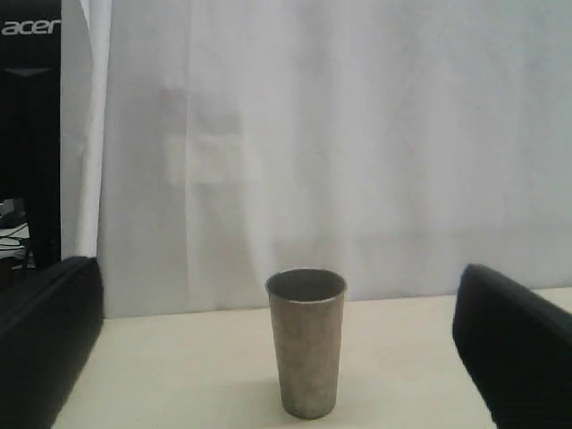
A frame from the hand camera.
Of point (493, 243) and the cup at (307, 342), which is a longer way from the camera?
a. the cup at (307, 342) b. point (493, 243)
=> b
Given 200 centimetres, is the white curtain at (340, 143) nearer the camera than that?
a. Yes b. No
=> a
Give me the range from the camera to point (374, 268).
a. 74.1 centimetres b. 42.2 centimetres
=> a
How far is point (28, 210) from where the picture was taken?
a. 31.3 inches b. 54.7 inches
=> a
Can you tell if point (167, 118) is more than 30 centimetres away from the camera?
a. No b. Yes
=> b
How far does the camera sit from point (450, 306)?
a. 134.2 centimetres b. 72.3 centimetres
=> b
